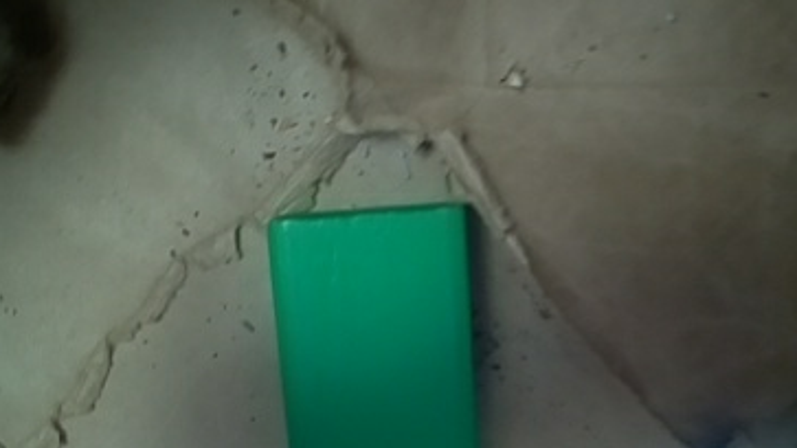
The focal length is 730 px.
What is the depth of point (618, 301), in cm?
11.4
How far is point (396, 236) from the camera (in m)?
0.106
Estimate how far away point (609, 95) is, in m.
0.113
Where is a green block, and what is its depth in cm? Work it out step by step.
Location: (369, 284)
Edges: (286, 410), (472, 397)
Size in pixels = √((472 - 286)² + (410 - 397)²) = 186 px
Physical size ≈ 2.8 cm
Depth = focal length × physical size / size in pixels = 730 × 2.8 / 186 = 11.0 cm
